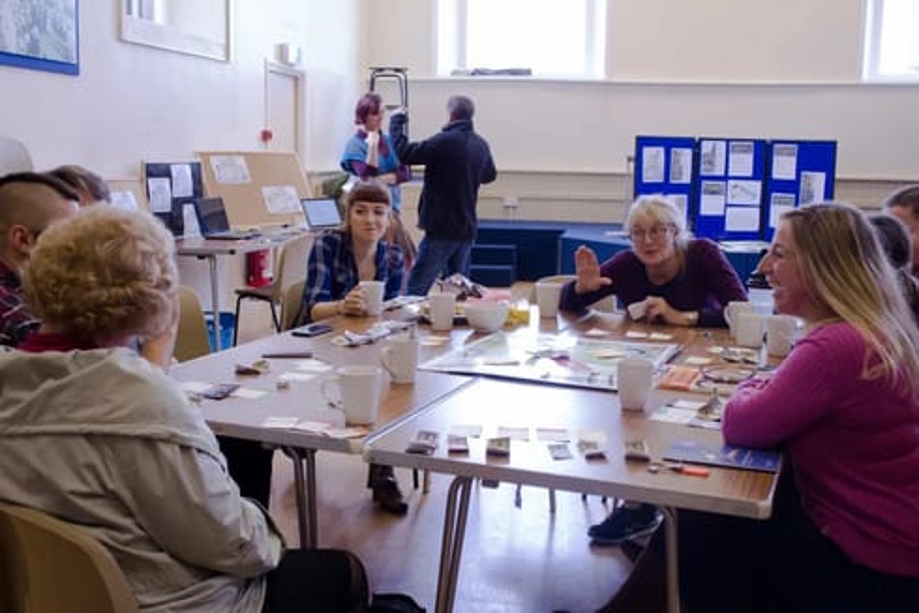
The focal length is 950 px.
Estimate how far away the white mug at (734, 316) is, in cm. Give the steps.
Edges: (751, 302), (730, 335)
Real size: about 11.1 cm
Size in the image = sqrt((751 - 730)^2 + (335 - 302)^2) = 39 px
Depth = focal length * real size / size in the image = 950 * 11.1 / 39 = 270.4 cm
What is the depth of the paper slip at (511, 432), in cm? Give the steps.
Edges: (496, 432), (529, 433)
Real size: about 6.0 cm
Size in the image = sqrt((529 - 496)^2 + (433 - 432)^2) = 33 px
Depth = focal length * real size / size in the image = 950 * 6.0 / 33 = 172.7 cm
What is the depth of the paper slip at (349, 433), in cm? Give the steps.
Edges: (324, 432), (368, 432)
Real size: about 7.9 cm
Size in the image = 368 - 324 = 44 px
Depth = focal length * real size / size in the image = 950 * 7.9 / 44 = 170.6 cm
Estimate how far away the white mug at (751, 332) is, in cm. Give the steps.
Edges: (750, 312), (750, 347)
Real size: about 9.7 cm
Size in the image = 347 - 312 = 35 px
Depth = focal length * real size / size in the image = 950 * 9.7 / 35 = 263.3 cm
